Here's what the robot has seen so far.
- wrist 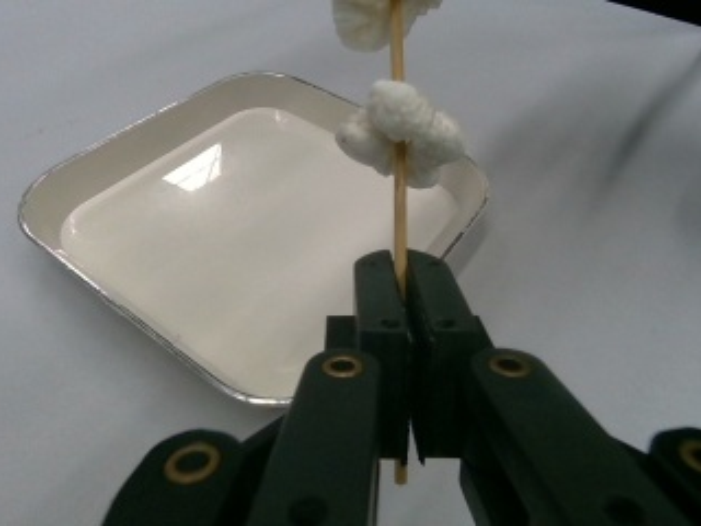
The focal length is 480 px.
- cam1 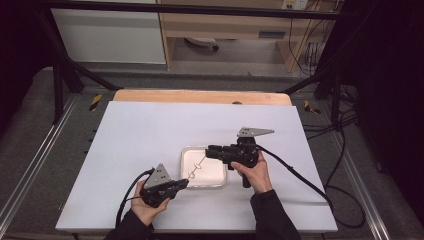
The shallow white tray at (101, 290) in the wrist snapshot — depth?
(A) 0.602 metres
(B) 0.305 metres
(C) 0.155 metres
C
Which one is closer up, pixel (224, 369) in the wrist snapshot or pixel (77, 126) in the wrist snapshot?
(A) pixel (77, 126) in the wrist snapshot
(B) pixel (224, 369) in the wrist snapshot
B
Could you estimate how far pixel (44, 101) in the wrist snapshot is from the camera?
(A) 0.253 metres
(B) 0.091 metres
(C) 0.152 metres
A
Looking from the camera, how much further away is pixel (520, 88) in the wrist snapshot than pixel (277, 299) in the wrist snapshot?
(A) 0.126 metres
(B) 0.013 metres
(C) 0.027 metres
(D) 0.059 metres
A
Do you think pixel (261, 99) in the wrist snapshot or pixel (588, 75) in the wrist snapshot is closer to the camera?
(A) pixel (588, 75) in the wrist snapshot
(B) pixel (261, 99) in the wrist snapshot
B
